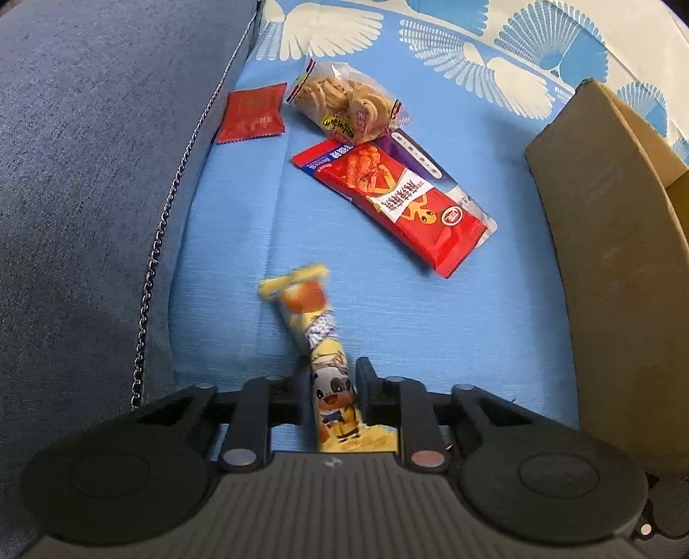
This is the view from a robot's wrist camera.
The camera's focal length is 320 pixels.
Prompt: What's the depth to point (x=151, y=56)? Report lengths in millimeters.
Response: The camera is 102 mm from point (x=151, y=56).

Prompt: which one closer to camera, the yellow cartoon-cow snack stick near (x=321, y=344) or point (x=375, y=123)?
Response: The yellow cartoon-cow snack stick near (x=321, y=344).

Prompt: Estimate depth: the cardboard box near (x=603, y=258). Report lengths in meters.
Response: 0.187 m.

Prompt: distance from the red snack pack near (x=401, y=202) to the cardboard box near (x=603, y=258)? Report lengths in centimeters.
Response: Straight line: 17.3 cm.

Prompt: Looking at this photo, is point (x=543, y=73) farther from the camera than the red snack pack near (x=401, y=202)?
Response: Yep

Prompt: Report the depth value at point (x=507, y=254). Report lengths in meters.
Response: About 0.233 m.

